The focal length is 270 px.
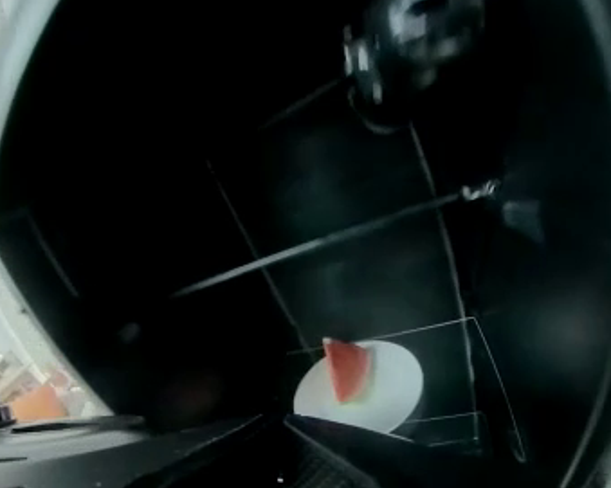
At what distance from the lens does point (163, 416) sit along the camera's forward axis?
0.236m

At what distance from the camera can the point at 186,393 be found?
0.272 metres

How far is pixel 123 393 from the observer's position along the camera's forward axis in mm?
203

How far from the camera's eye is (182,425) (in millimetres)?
250

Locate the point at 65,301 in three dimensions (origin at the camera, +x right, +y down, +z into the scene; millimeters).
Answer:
(-221, 47, 194)

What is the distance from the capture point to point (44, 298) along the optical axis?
0.178 m

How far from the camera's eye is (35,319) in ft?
0.549

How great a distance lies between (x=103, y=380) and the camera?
0.624 feet

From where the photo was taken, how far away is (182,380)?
10.77 inches

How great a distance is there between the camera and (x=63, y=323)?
0.187 meters
